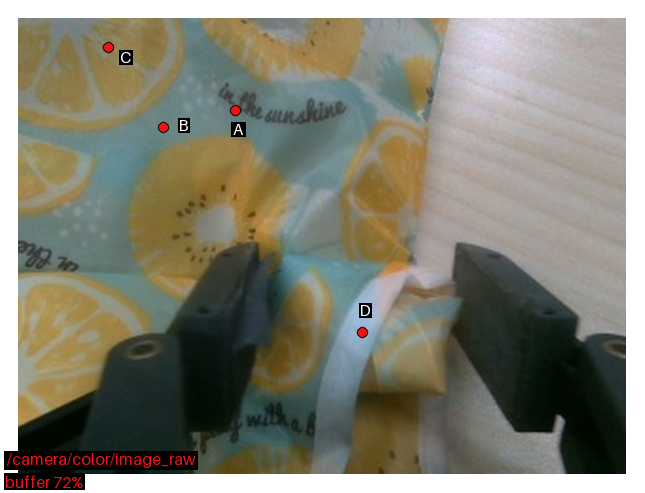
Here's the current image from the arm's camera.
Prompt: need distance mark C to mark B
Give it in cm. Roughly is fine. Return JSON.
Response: {"result_cm": 4}

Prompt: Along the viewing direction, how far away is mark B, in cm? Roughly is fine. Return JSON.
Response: {"result_cm": 13}

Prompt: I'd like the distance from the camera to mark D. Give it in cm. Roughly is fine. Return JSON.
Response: {"result_cm": 9}

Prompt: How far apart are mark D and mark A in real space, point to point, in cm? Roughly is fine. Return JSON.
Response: {"result_cm": 9}

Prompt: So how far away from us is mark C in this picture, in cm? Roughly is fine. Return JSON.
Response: {"result_cm": 14}

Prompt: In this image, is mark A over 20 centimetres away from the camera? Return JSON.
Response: {"result": false}

